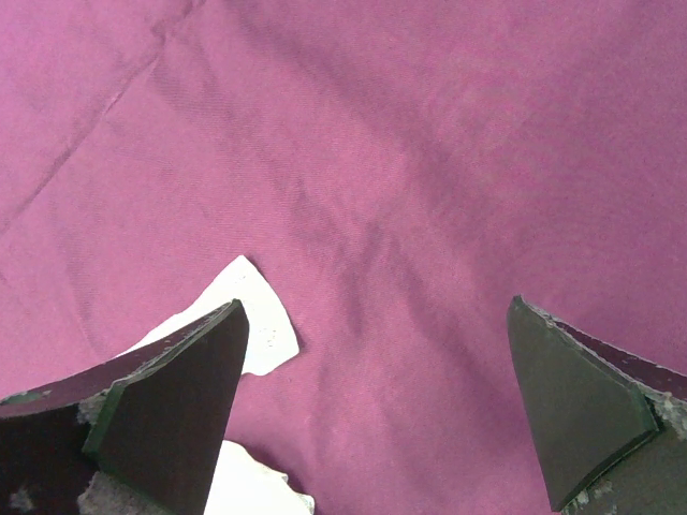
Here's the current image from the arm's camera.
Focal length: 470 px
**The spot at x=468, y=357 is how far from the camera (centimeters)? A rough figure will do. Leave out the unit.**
21

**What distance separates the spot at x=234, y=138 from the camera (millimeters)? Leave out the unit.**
252

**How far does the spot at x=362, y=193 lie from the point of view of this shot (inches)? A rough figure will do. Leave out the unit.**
9

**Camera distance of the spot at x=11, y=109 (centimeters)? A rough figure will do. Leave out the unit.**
30

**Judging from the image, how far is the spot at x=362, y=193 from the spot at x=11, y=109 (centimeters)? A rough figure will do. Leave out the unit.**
24

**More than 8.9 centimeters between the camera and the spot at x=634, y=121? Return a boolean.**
True

